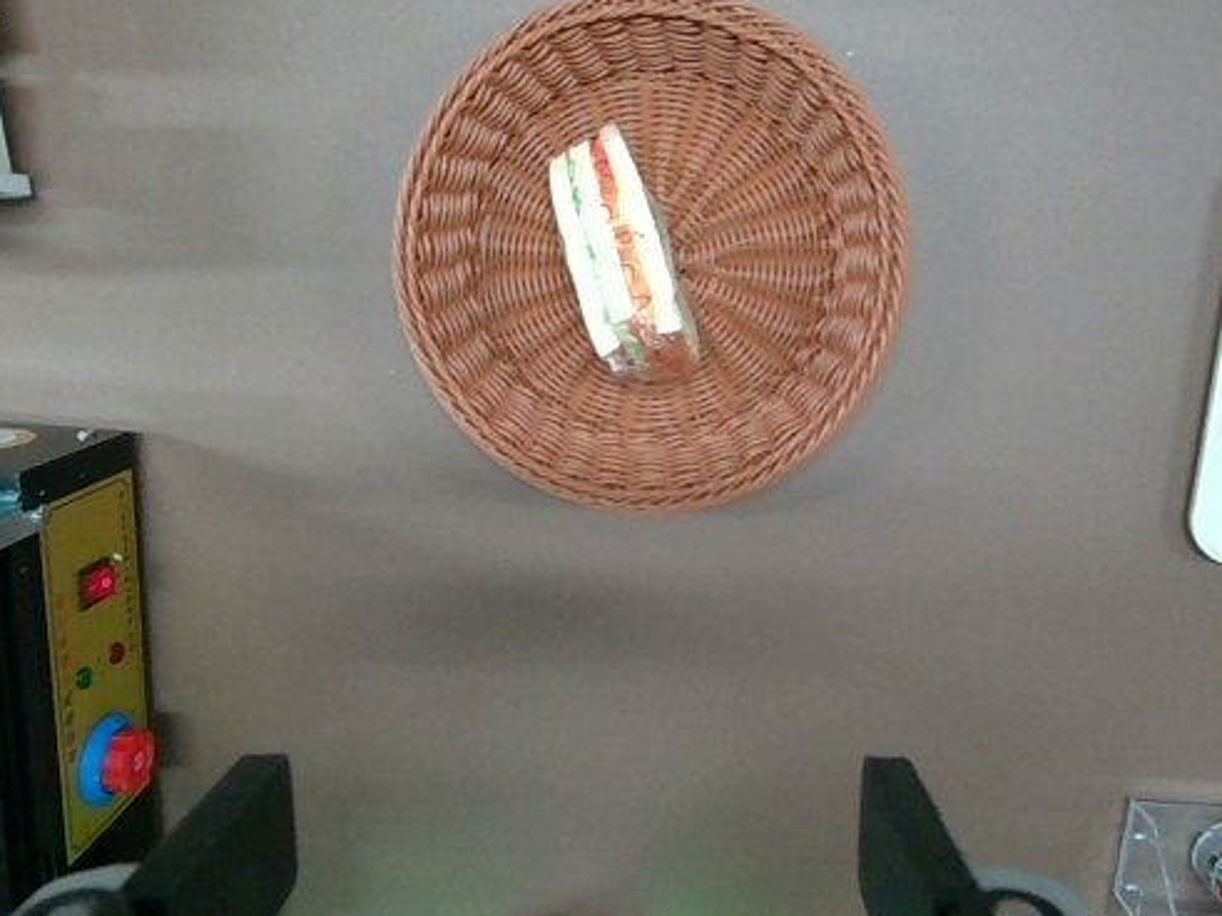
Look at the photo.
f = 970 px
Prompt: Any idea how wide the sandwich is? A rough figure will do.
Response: ~5 centimetres

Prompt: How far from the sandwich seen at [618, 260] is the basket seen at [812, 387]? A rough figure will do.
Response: ~15 centimetres

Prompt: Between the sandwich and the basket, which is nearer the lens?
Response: the sandwich

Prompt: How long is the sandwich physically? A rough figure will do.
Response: ~14 centimetres

